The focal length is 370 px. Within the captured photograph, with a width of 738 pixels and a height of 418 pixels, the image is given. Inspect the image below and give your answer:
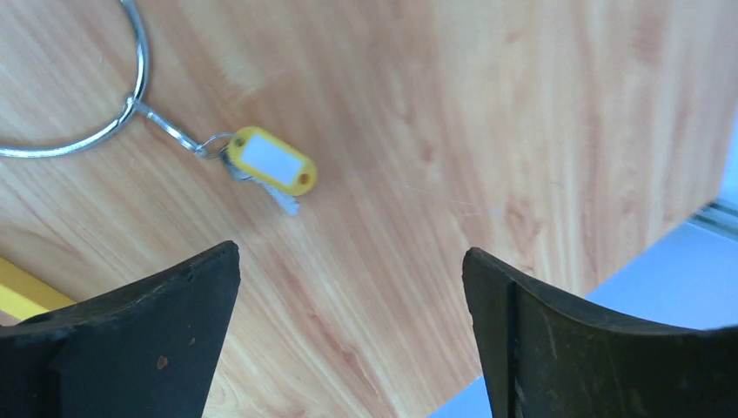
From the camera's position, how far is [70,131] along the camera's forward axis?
14.8 cm

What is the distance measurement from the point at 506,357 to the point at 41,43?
188mm

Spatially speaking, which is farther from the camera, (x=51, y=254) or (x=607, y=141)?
(x=607, y=141)

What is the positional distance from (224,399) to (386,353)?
12.3cm

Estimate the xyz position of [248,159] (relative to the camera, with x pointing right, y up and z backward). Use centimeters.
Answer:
(-5.5, 2.2, -17.6)

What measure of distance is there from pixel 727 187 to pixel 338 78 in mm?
508

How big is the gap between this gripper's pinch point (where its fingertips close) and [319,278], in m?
0.093

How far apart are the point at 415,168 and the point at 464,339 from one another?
0.611ft

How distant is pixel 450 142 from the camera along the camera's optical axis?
9.17 inches

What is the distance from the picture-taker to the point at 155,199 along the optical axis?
0.173 m

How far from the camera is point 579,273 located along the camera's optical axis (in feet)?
1.229

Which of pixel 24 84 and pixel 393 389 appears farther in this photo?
pixel 393 389

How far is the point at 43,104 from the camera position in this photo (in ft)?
0.464

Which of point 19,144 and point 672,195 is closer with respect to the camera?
point 19,144

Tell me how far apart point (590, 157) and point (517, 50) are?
129 mm

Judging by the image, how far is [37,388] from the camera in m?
0.058

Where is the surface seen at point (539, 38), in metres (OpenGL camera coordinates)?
(0.107, 0.103, -0.228)

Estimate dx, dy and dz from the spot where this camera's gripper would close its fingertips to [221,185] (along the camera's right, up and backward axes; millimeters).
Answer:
(-65, 28, -35)

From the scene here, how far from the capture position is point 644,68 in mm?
282

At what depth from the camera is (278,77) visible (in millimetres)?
173

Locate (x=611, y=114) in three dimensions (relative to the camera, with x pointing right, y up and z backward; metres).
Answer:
(0.192, 0.072, -0.289)

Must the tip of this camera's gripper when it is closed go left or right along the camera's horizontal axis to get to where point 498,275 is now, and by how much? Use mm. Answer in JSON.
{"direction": "right", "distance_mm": 44}

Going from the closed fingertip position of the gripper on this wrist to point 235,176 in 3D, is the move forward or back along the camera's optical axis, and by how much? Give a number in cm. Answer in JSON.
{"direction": "forward", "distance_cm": 3.6}

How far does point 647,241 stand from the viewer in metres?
0.410

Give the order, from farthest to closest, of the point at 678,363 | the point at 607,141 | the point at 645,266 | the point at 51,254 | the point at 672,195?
the point at 645,266 > the point at 672,195 > the point at 607,141 > the point at 51,254 > the point at 678,363

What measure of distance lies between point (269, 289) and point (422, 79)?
0.150 metres

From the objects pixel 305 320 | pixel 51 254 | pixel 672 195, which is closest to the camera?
pixel 51 254
